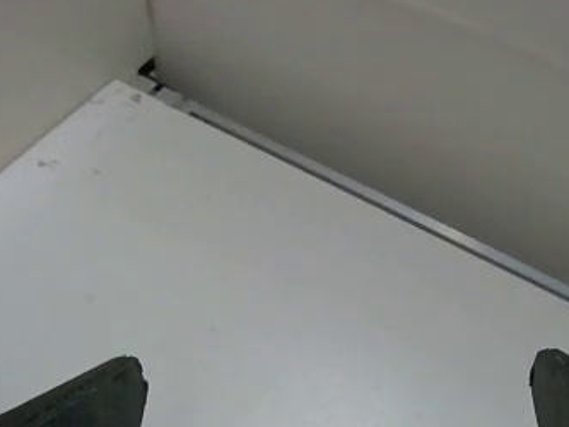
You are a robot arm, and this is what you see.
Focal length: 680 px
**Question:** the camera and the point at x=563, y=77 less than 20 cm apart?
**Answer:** no

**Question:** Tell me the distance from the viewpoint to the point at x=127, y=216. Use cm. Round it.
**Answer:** That's 53 cm.

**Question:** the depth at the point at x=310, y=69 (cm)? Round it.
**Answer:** 59 cm from the camera.

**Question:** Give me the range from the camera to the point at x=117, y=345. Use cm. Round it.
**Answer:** 46 cm.

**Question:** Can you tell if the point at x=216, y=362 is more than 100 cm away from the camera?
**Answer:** no

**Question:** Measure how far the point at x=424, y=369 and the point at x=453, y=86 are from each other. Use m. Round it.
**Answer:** About 0.21 m.

